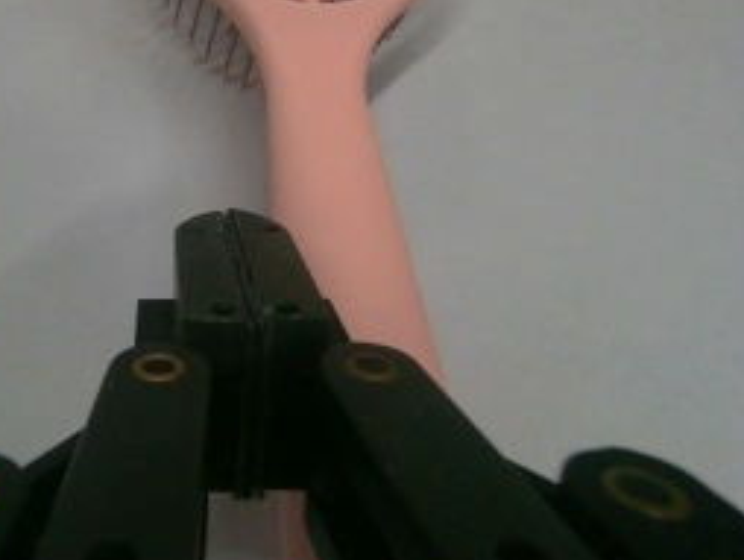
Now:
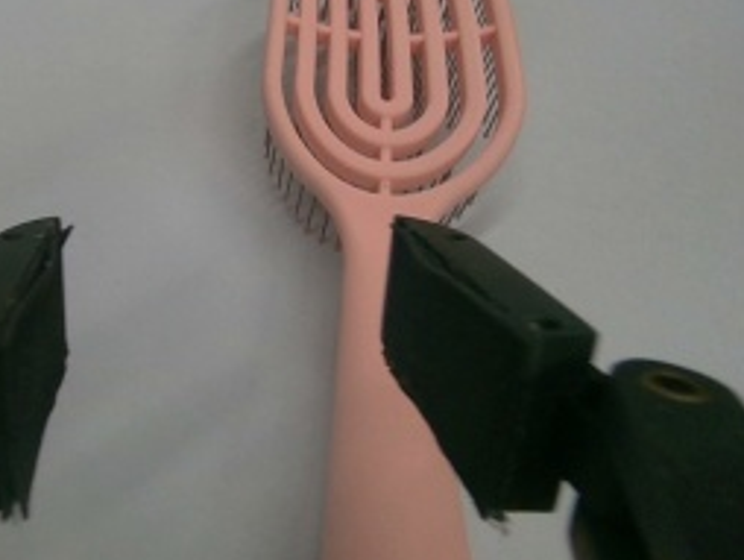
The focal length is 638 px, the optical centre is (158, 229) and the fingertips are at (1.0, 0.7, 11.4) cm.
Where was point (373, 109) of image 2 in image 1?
out of view
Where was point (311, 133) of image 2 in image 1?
out of view
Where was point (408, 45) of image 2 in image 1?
out of view
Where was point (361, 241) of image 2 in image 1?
[285, 64]
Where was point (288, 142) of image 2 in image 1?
out of view
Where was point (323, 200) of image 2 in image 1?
[232, 13]
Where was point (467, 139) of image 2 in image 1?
out of view
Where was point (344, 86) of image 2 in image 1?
out of view
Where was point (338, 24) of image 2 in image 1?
out of view
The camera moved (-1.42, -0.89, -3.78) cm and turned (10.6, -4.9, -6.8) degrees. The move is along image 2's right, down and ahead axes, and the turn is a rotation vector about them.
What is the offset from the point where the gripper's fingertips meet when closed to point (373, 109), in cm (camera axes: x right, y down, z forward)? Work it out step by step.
Same point in image 1: out of view, so can't triangulate
Estimated depth ≈ 18.2 cm
Right of the camera = (x − centre x) × depth ÷ focal length = (373 − 158) × 18.2 ÷ 638 = 6.1 cm
Down from the camera = (y − centre y) × depth ÷ focal length = (109 − 229) × 18.2 ÷ 638 = -3.4 cm
Offset = (right, down, depth) − fingertips = (6.1, -3.4, 18.2) − (1.0, 0.7, 11.4) = (5.1, -4.1, 6.8) cm
Would the fingertips close on that exact spot? no
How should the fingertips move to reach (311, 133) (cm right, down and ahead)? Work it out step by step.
Same point in image 1: out of view, so can't triangulate
Estimated depth ≈ 17.9 cm
Right of the camera = (x − centre x) × depth ÷ focal length = (311 − 158) × 17.9 ÷ 638 = 4.3 cm
Down from the camera = (y − centre y) × depth ÷ focal length = (133 − 229) × 17.9 ÷ 638 = -2.7 cm
Offset = (right, down, depth) − fingertips = (4.3, -2.7, 17.9) − (1.0, 0.7, 11.4) = (3.3, -3.4, 6.5) cm
Would the fingertips close on that exact spot? no
